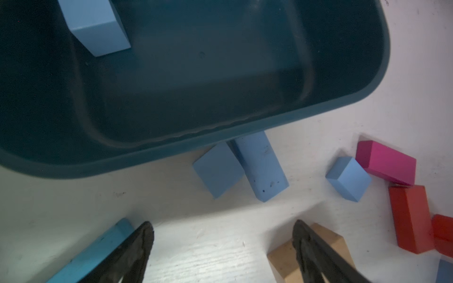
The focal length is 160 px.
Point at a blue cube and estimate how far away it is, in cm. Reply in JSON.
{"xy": [217, 167], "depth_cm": 11.8}
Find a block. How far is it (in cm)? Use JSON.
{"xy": [383, 161], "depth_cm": 16.3}
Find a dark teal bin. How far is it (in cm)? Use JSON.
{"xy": [227, 69], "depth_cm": 15.4}
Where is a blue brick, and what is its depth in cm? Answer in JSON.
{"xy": [257, 157], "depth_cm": 13.8}
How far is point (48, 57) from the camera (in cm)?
11.2
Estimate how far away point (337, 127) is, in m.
0.174
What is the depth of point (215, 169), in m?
0.118
